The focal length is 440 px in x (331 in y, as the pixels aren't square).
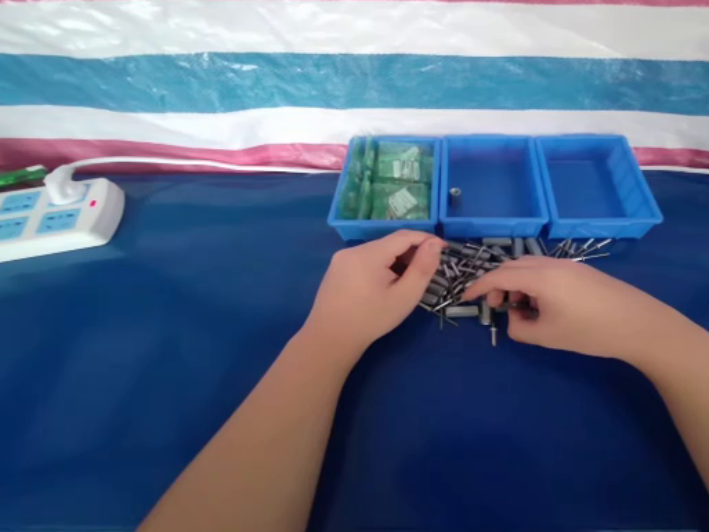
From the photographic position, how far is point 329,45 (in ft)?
1.120

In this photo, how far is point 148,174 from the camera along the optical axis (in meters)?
0.552

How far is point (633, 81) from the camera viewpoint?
12.67 inches

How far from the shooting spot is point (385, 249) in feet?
1.095

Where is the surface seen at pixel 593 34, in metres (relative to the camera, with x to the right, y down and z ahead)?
(0.193, -0.250, 0.287)

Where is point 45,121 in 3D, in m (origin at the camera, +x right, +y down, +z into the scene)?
(-0.300, -0.196, 0.482)

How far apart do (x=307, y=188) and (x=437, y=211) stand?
19.8 centimetres

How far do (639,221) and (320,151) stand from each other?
0.345m

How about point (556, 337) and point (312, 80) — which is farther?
point (312, 80)

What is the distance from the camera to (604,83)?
332 millimetres

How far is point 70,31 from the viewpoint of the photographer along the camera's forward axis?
0.356 metres

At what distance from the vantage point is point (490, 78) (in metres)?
0.352

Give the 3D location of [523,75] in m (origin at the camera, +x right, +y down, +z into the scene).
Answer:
(0.152, -0.229, 0.342)

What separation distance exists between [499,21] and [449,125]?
0.475ft

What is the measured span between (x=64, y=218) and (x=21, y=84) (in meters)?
0.166

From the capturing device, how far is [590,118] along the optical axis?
388mm

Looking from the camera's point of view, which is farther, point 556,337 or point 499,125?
point 499,125

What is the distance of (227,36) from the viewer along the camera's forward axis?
0.348 metres

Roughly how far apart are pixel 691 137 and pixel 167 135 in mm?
551

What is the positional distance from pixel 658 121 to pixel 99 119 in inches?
22.23
